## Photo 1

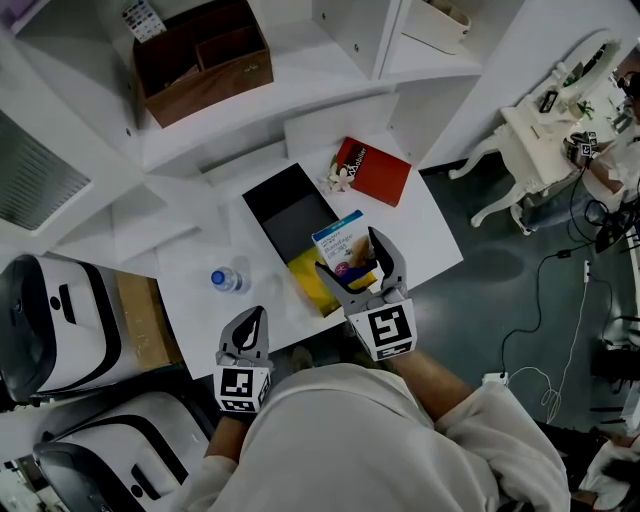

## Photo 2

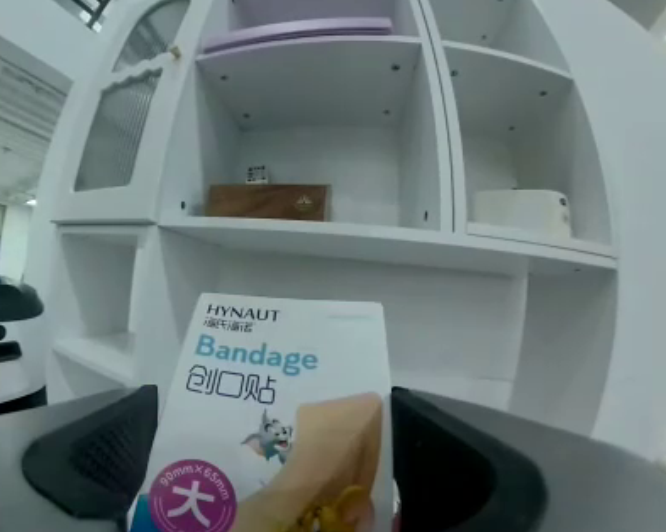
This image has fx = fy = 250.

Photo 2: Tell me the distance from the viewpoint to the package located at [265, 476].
approx. 6.3 cm
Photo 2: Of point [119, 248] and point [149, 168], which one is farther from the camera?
point [119, 248]
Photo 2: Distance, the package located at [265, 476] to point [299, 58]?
approx. 52.4 cm
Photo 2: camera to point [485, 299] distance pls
approx. 55.8 cm
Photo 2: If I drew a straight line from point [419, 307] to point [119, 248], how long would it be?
approx. 72.8 cm
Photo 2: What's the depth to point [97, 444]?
approx. 3.8 cm
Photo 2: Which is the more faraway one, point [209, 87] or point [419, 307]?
point [419, 307]
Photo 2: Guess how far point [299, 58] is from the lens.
approx. 36.8 cm
